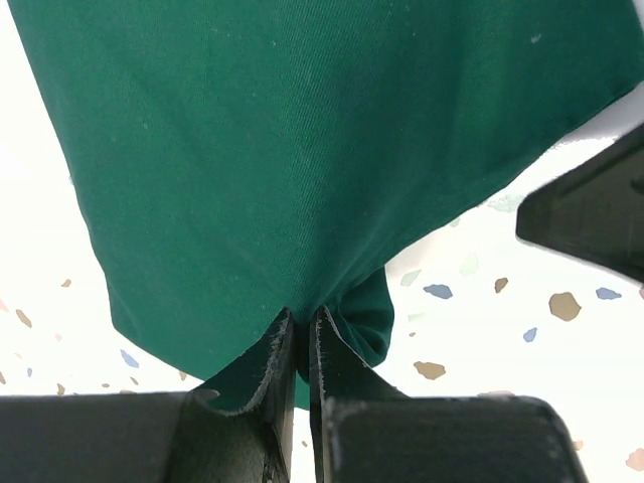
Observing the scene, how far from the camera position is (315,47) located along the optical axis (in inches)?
4.67

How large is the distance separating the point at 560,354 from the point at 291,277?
0.567ft

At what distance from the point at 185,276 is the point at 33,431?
16.6 cm

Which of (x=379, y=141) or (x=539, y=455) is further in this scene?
(x=379, y=141)

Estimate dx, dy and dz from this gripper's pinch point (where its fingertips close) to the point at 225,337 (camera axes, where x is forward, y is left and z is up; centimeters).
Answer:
(5.0, 4.4, -2.2)

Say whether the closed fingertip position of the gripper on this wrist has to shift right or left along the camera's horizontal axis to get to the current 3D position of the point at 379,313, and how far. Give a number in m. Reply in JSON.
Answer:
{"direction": "right", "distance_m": 0.034}

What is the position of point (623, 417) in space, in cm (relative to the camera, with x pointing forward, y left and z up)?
(22.6, -17.2, -10.0)

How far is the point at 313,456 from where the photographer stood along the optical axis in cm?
5.2

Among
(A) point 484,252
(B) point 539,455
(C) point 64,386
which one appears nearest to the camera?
(B) point 539,455

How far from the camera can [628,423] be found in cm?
22.7

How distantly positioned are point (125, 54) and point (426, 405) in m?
0.18

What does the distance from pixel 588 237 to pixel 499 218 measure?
93mm

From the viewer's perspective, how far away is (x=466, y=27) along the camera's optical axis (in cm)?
14.0

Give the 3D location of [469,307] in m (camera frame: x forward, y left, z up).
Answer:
(0.221, -0.080, -0.035)

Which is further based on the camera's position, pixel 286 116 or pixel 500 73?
pixel 500 73

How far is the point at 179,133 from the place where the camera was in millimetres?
163

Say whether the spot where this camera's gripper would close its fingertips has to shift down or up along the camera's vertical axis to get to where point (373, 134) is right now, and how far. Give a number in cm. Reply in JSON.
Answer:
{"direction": "up", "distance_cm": 6.2}

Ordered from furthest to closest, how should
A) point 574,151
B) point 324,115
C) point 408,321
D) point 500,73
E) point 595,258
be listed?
point 408,321 > point 574,151 > point 500,73 > point 324,115 > point 595,258

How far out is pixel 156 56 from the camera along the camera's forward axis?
150 mm

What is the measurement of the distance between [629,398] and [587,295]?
7.4cm

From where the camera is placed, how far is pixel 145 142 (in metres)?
0.17

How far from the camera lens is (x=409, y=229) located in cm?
17.6

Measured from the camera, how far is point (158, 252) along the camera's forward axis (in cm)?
19.2

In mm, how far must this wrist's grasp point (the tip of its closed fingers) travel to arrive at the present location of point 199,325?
81

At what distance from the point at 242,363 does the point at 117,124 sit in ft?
0.45

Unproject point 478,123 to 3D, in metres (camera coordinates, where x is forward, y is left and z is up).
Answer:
(0.157, -0.060, 0.049)

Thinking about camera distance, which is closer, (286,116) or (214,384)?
(214,384)
